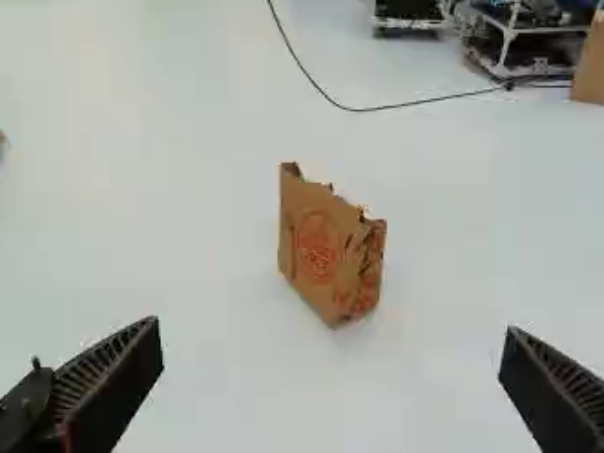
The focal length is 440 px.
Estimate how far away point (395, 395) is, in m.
1.103
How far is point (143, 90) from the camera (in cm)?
248.5
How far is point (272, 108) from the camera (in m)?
2.340
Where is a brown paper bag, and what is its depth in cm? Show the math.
Location: (329, 249)
Opposite edges: (332, 185), (332, 326)
Span in the image = 326 - 185 = 141 px
Actual span: about 39.3 cm
Distance from the camera = focal length * actual span / span in the image = 440 * 39.3 / 141 = 122.6 cm
